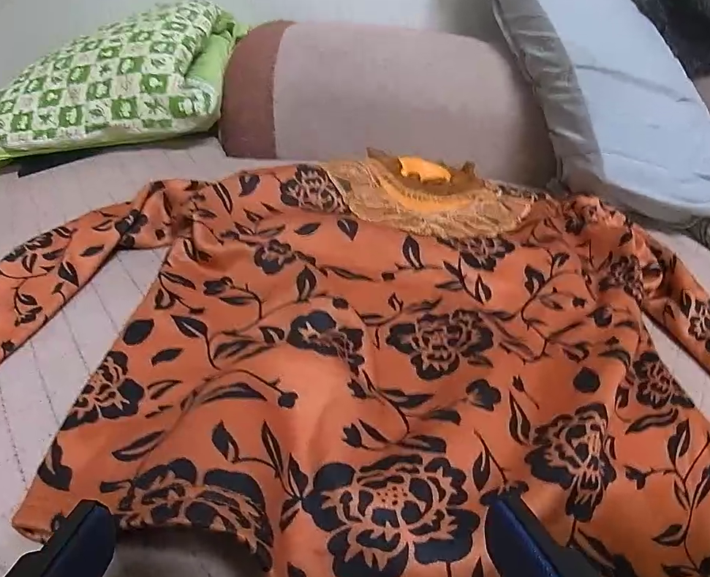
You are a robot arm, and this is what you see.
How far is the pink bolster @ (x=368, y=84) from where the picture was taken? 66.3 cm.
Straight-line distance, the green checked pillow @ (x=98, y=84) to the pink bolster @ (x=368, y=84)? 43.0 cm.
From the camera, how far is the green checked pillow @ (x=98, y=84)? 59.6 cm.
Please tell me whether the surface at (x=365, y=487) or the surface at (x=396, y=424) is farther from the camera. The surface at (x=396, y=424).
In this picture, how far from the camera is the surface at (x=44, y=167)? 62.8 cm.
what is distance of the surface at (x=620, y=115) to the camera 54.2 cm.
